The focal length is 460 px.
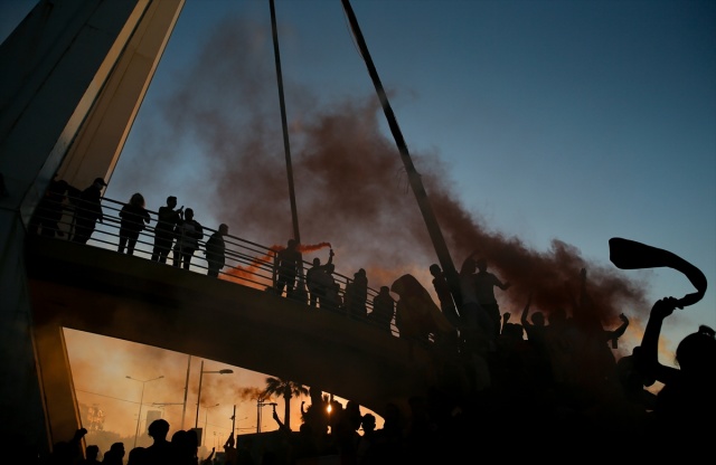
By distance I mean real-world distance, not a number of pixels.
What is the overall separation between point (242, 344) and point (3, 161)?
5.51 meters

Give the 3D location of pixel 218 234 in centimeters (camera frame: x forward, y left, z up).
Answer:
(970, 291, -4)

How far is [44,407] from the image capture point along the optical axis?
7320 millimetres

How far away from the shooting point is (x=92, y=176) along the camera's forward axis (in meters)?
12.8

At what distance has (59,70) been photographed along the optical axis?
349 inches

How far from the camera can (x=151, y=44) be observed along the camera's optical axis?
53.3 feet

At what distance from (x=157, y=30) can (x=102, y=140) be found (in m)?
5.09

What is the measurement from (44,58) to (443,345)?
9317mm

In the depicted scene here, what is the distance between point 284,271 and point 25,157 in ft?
17.0

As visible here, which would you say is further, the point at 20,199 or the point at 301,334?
the point at 301,334

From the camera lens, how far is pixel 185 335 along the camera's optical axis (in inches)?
387

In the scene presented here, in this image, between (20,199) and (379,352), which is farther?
(379,352)

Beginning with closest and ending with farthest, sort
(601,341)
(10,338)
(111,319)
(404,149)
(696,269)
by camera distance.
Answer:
(696,269) < (10,338) < (601,341) < (111,319) < (404,149)

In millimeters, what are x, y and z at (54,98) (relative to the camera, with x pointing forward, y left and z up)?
(8453, 5531, 2434)

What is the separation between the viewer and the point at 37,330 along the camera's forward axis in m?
9.09

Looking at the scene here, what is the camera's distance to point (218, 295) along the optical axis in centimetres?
886

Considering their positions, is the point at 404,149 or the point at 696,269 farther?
the point at 404,149

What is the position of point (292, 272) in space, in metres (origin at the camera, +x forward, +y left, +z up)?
(10.15, 1.43, -0.87)

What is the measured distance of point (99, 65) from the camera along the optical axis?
30.2 ft

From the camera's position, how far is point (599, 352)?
7.61 meters

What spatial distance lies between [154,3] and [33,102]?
10401mm

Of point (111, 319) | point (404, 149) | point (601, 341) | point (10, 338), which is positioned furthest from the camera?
point (404, 149)

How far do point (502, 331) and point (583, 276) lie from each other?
1.81 metres
